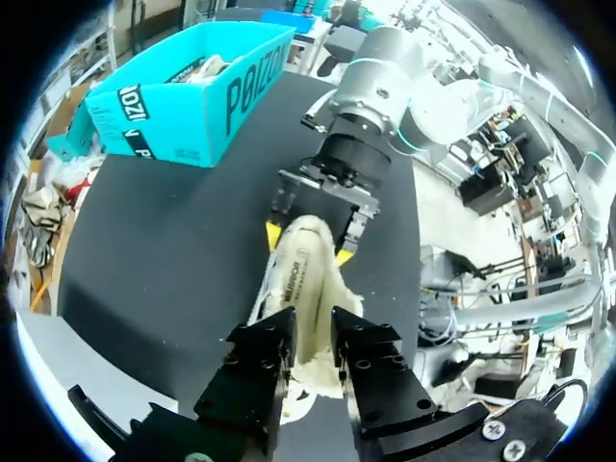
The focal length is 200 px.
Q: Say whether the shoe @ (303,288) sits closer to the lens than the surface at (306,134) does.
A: yes
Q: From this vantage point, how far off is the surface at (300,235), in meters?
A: Close to 0.247 m.
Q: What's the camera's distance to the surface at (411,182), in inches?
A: It's 17.4 in away.
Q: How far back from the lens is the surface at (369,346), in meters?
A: The depth is 0.075 m.
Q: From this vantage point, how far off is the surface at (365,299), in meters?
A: Roughly 0.300 m from the viewpoint.
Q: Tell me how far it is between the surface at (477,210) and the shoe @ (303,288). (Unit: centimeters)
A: Best guess: 233.3 cm.
